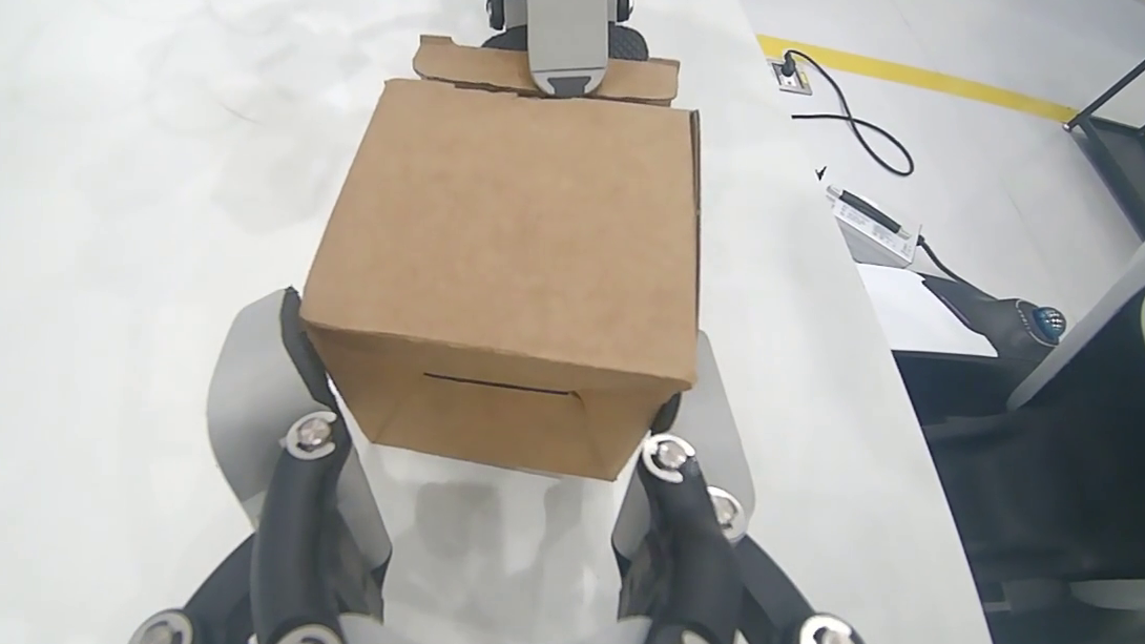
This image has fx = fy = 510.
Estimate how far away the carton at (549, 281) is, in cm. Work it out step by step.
Physical size ≈ 8.2 cm
Endpoints: (316, 253), (698, 300)
Size in the image = √((698 - 316)² + (300 - 253)²) = 385 px
Depth = focal length · physical size / size in the image = 510 · 8.2 / 385 = 10.9 cm
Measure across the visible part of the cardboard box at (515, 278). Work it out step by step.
Physical size ≈ 8.1 cm
Endpoints: (316, 255), (697, 300)
Size in the image = √((697 - 316)² + (300 - 255)²) = 384 px
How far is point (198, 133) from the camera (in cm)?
21.2
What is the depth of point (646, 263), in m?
0.11
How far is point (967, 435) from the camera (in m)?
0.52
